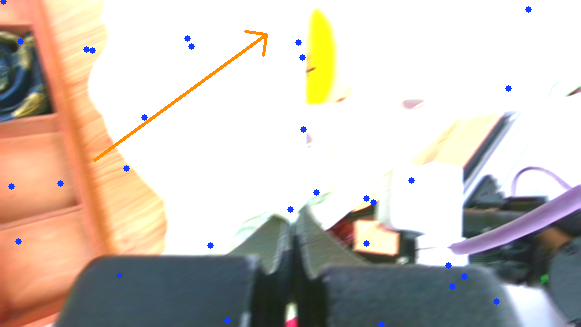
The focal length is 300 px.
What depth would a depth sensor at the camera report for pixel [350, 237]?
36.7 centimetres.

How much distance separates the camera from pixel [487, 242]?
14.1 centimetres.

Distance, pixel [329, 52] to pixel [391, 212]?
27.9 centimetres.

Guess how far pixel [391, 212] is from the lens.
18.5 centimetres.

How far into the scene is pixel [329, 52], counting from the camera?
39.5 centimetres.

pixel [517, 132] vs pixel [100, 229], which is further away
Pixel [517, 132].

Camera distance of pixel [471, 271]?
3.4 centimetres.

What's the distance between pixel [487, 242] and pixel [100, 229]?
31.7 centimetres.

